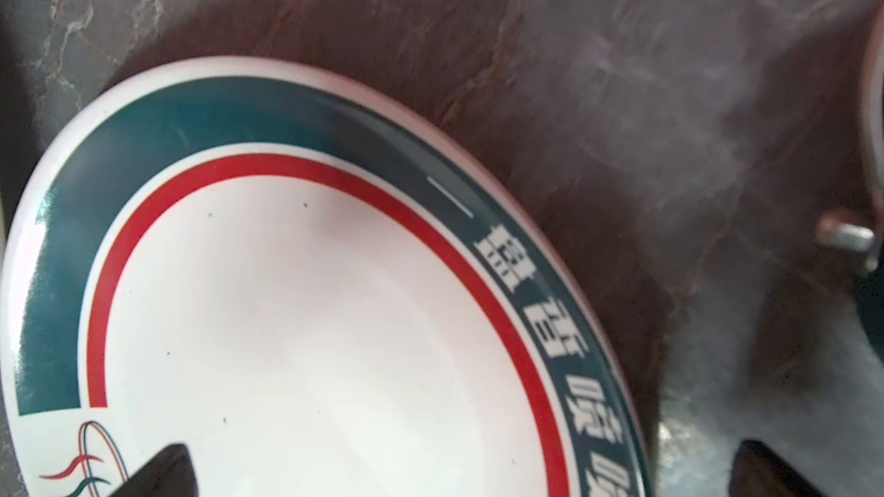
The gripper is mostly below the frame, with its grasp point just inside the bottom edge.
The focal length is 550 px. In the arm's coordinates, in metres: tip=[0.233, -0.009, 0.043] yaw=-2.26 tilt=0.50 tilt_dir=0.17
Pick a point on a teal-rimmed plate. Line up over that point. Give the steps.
Teal-rimmed plate: at (287, 292)
Going straight down, the gripper lands at: (495, 397)
Offset right in the picture: about -0.055 m
Offset up in the picture: about 0.015 m
Picture right, in the arm's axes = (cos(yaw), sin(yaw)) = (cos(-2.26), sin(-2.26)) = (-0.636, -0.772)
Picture up, in the arm's axes = (-sin(yaw), cos(yaw)) = (0.772, -0.636)
Move = offset right * picture right + offset up * picture up = -0.055 * (-0.636, -0.772) + 0.015 * (0.772, -0.636) = (0.047, 0.033) m
Goal = tip + move = (0.233, -0.009) + (0.047, 0.033) = (0.280, 0.024) m
Length of the move = sqrt(0.047^2 + 0.033^2) = 0.057 m
Already lined up (within 0.02 m)? 0.057 >= 0.02, so no
